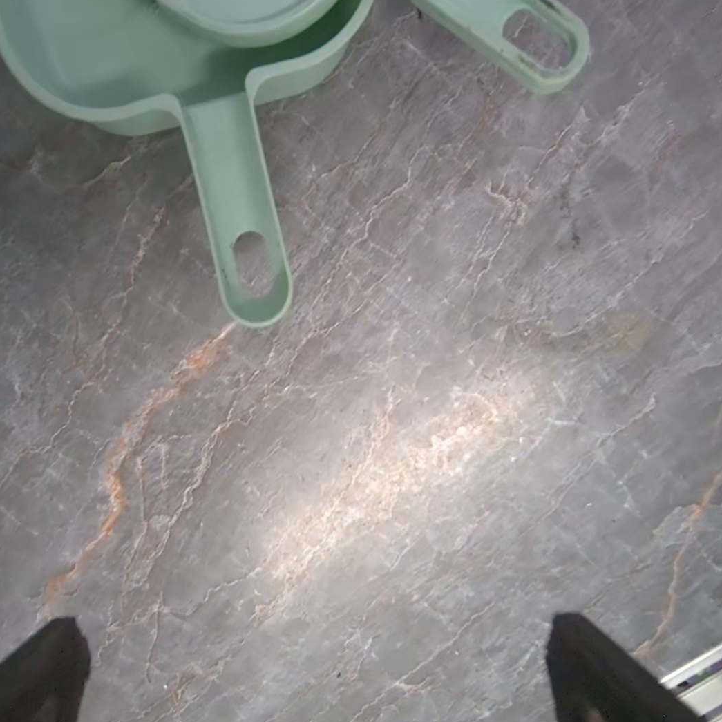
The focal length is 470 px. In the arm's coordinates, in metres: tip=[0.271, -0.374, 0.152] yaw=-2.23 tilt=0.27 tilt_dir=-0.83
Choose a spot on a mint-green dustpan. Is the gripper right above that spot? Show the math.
Mint-green dustpan: at (101, 55)
Going straight down, the gripper lands at: (286, 434)
Gap right in the image ≈ -0.074 m
Gap up in the image ≈ 0.154 m
Image right, in the arm's axes = (cos(yaw), sin(yaw)) = (cos(-2.23), sin(-2.23)) = (-0.612, -0.790)
Image up, in the arm's axes = (-sin(yaw), cos(yaw)) = (0.790, -0.612)
Move = gap right × image right + gap up × image up = -0.074 × (-0.612, -0.790) + 0.154 × (0.790, -0.612) = (0.167, -0.036) m
New position = tip + move = (0.271, -0.374) + (0.167, -0.036) = (0.438, -0.410) m
Length of the move = √(0.167² + (-0.036)²) = 0.171 m
Lined up (within 0.02 m)? 0.171 ≥ 0.02, so no
